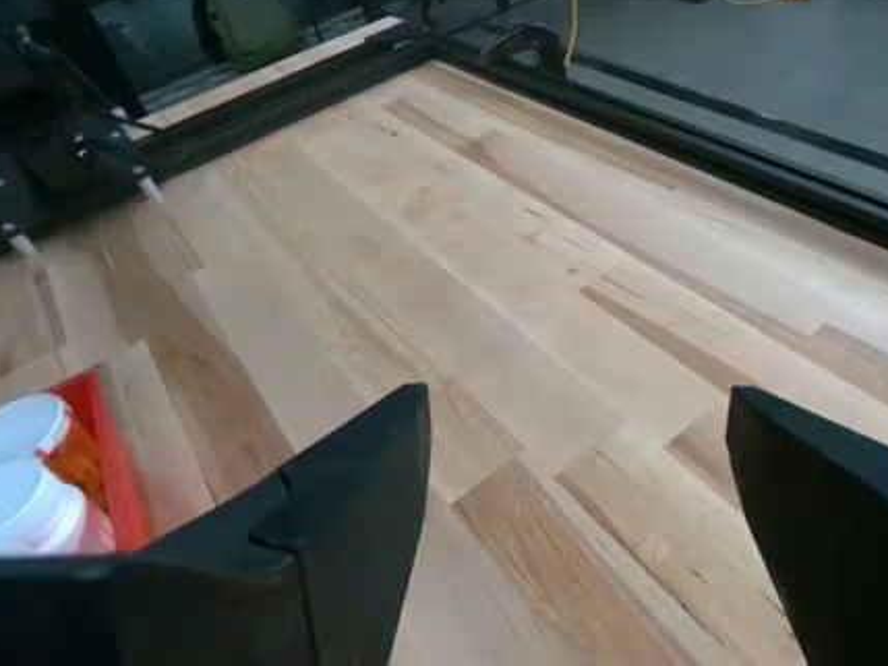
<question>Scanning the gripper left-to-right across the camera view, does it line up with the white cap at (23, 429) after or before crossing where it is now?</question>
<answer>before</answer>
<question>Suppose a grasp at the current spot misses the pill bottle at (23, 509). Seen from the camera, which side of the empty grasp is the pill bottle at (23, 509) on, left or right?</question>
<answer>left</answer>
